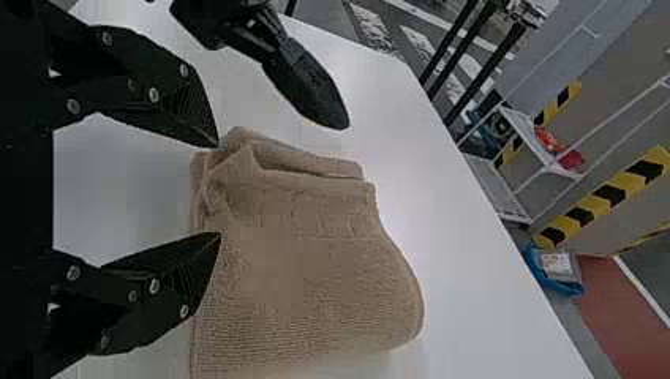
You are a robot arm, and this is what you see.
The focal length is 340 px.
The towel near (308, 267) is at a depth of 30 centimeters.
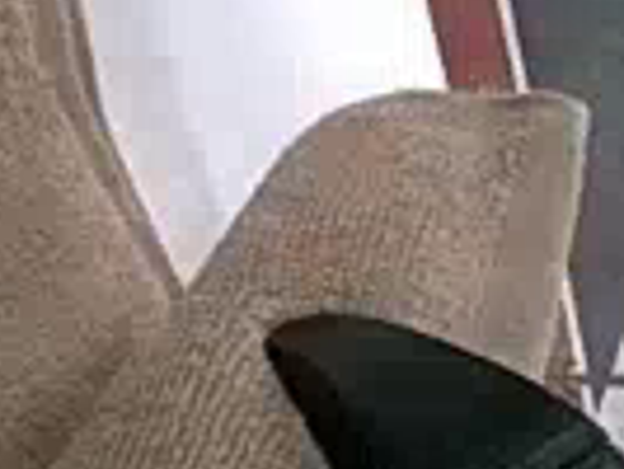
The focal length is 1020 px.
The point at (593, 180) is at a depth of 402 centimeters.
